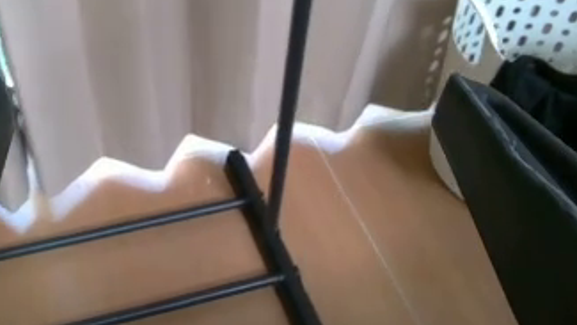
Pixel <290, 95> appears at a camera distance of 31.6 inches.
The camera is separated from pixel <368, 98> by 49.8 inches.
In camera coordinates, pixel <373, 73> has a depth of 47.6 inches.
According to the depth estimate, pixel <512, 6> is 47.2 inches from the camera.
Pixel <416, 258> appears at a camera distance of 42.9 inches.
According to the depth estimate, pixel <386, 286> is 40.9 inches from the camera.
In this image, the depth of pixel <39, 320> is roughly 35.7 inches.
